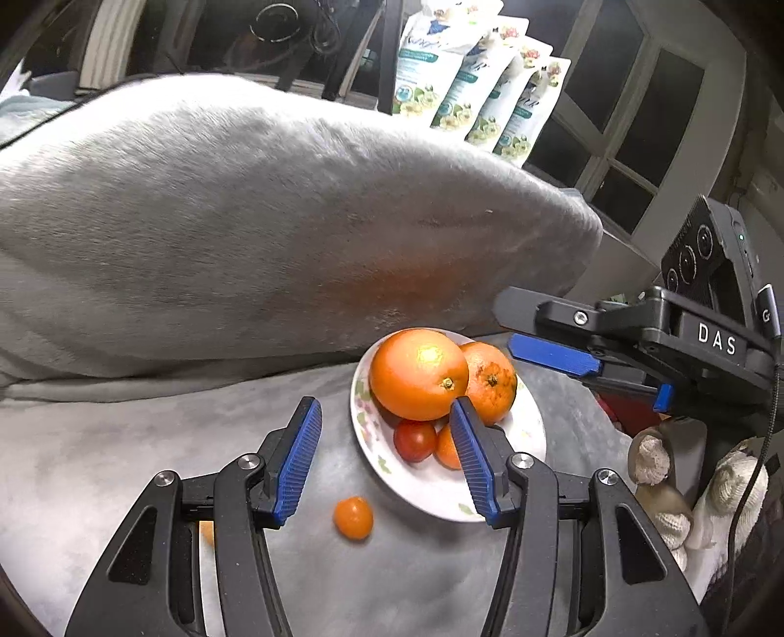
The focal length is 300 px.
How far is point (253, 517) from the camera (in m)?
0.06
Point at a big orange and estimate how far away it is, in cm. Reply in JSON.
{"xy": [417, 368], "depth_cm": 19.3}
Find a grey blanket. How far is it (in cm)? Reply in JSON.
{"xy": [194, 231], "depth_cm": 12.1}
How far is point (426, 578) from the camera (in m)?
0.15
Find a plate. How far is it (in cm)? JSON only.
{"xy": [439, 492], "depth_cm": 18.3}
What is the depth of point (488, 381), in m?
0.22
